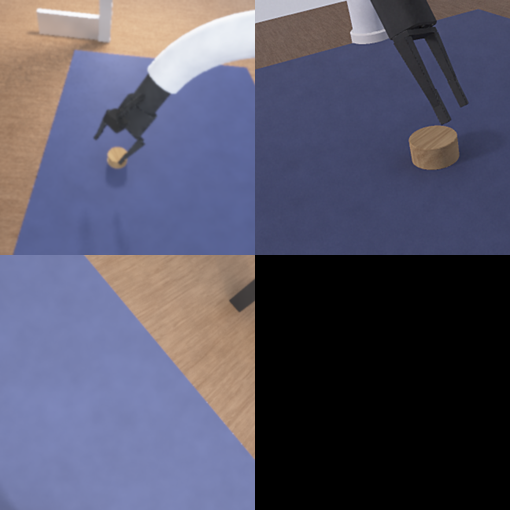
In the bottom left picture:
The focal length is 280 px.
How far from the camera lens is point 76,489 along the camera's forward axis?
16.9cm

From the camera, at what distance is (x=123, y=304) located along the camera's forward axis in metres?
0.246

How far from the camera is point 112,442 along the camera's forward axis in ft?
0.631

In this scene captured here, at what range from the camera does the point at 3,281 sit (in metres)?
0.203

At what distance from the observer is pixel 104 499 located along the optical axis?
17.4 cm

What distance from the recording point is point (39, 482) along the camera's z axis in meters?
0.160

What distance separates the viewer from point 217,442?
0.765ft

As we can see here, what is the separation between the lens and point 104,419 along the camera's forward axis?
0.196m
